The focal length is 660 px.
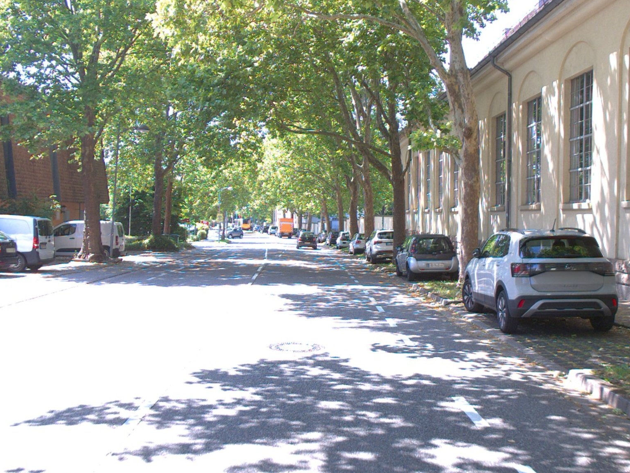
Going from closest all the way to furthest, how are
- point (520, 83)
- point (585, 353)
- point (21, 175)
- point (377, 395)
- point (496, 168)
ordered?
point (377, 395) → point (585, 353) → point (520, 83) → point (496, 168) → point (21, 175)

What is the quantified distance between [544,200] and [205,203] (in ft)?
205

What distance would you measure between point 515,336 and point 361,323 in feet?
8.76

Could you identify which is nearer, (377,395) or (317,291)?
(377,395)

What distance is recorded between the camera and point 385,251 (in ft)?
108

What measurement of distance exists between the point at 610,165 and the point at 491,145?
33.2 feet

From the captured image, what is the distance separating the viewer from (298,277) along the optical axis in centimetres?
2300

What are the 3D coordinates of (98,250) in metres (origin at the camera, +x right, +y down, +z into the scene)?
(-9.42, 0.59, 29.23)

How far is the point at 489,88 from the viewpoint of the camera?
998 inches

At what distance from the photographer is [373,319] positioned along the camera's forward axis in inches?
476

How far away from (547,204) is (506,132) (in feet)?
15.4

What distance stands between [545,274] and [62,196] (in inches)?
1280

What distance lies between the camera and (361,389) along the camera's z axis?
6.67 meters

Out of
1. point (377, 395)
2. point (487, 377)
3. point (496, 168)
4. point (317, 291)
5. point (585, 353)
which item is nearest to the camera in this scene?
point (377, 395)

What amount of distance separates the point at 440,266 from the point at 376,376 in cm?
1448

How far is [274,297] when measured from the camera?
52.7 feet

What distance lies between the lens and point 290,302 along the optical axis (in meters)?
15.0

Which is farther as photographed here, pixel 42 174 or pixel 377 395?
pixel 42 174

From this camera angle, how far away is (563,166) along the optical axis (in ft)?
59.9

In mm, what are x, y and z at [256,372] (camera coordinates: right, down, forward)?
(-661, 1466, 7558)

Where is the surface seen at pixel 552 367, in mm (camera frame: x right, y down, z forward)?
(2889, 1512, 7994)

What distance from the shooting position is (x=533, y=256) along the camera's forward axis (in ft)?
32.5

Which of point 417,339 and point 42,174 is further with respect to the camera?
point 42,174
